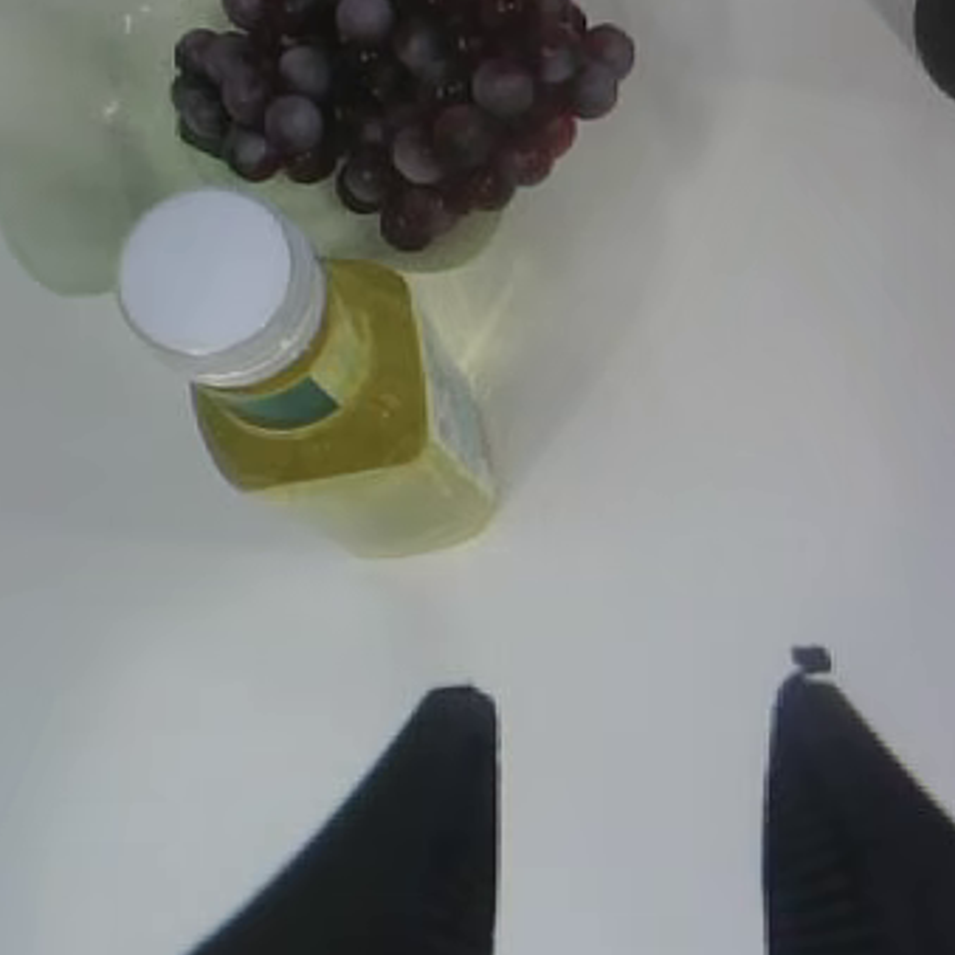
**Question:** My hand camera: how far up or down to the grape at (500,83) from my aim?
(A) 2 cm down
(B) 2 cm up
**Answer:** B

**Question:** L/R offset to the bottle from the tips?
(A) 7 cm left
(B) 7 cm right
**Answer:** A

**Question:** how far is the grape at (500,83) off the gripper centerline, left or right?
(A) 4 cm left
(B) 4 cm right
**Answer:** A

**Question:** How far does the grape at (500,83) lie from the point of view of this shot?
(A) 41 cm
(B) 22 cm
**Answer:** A

